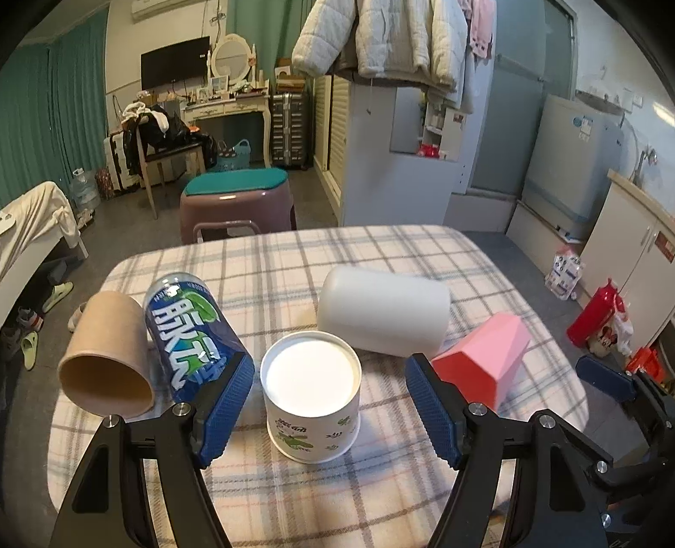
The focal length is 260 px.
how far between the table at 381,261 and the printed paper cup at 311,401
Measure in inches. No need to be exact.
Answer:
About 10 inches apart.
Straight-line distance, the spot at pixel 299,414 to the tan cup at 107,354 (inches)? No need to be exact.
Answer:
Estimated: 5 inches.
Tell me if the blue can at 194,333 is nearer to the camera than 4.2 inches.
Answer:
No.
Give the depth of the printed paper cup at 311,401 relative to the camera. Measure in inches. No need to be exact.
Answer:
Somewhere near 5 inches.
